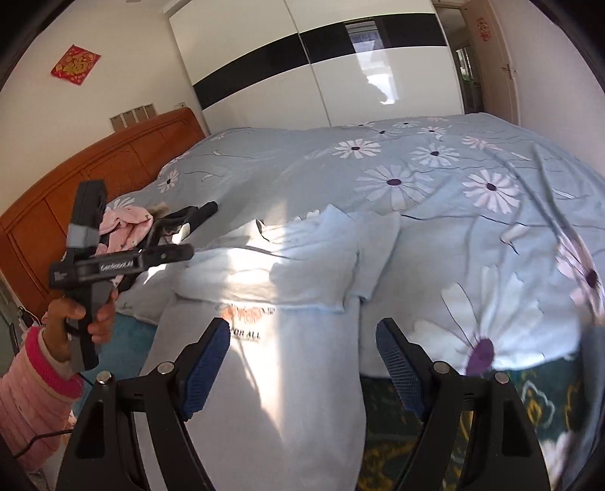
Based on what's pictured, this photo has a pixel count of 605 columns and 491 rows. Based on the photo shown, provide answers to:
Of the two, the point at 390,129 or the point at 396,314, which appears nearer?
the point at 396,314

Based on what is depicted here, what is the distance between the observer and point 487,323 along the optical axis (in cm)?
16.0

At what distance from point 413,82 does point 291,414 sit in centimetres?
183.2

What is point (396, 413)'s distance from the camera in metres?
0.153

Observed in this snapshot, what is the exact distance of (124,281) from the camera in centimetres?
48.9

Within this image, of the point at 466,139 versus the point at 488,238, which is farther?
the point at 466,139

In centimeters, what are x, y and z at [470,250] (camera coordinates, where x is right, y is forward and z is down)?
(21.1, 23.3, -1.1)

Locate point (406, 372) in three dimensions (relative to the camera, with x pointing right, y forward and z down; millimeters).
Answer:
(40, 75, 43)

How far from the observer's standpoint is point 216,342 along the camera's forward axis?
9.4 cm

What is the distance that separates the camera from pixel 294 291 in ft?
0.953

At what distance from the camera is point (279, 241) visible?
15.81 inches

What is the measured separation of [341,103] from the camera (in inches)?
54.57

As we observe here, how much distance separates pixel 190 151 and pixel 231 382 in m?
1.489

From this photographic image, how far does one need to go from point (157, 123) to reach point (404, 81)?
173.8cm

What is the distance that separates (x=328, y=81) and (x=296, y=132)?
510 millimetres

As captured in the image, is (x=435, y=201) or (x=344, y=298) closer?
(x=344, y=298)

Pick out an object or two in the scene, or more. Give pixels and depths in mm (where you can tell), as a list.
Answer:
- wooden headboard (76, 181)
- floral bedspread (435, 181): 404 mm

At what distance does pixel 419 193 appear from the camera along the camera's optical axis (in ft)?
1.260
